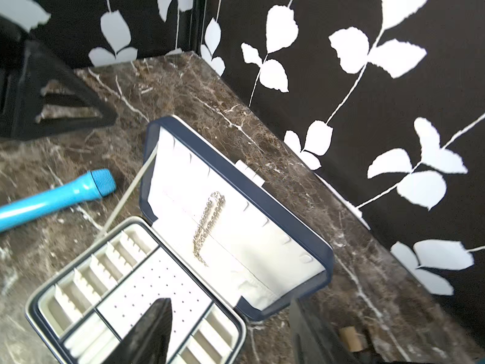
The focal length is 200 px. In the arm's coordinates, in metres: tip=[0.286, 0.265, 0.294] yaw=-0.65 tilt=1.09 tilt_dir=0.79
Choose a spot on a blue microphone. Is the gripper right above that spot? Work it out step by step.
Blue microphone: at (93, 185)
Going straight down, the gripper lands at: (187, 329)
Gap right in the picture ≈ -0.184 m
Gap up in the picture ≈ 0.193 m
Picture right, in the arm's axes = (cos(yaw), sin(yaw)) = (cos(-0.65), sin(-0.65)) = (0.796, -0.605)
Picture up, in the arm's axes = (-sin(yaw), cos(yaw)) = (0.605, 0.796)
Move = gap right × picture right + gap up × picture up = -0.184 × (0.796, -0.605) + 0.193 × (0.605, 0.796) = (-0.030, 0.265) m
Target = tip + move = (0.286, 0.265) + (-0.030, 0.265) = (0.256, 0.530) m
Length of the move = √((-0.030)² + 0.265²) = 0.267 m
Lined up (within 0.02 m)? 0.267 ≥ 0.02, so no
